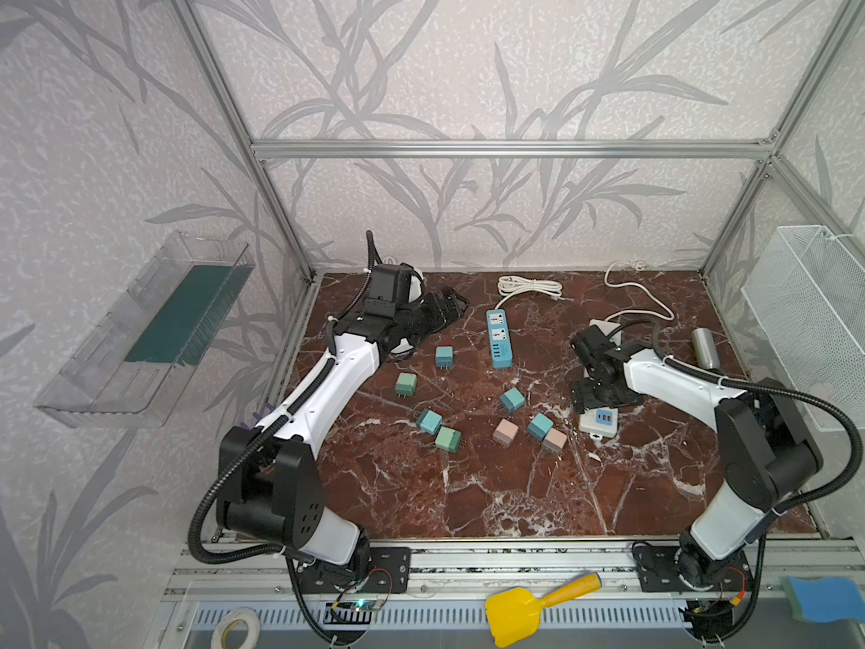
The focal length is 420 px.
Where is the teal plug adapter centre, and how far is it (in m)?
(513, 399), 0.959 m
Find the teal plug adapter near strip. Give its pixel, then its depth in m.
(445, 356), 1.032 m
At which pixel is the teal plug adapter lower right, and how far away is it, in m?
(541, 425), 0.918 m
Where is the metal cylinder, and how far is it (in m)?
(707, 354), 1.027 m
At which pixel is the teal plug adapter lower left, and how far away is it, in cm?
(430, 421), 92.5 cm
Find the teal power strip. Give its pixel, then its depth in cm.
(497, 330), 107.5 cm
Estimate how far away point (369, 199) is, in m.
1.10
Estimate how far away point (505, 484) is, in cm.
86.2
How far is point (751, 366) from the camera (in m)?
1.09
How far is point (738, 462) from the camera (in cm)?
49.2
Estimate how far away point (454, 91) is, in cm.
89.7
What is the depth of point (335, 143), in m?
0.97
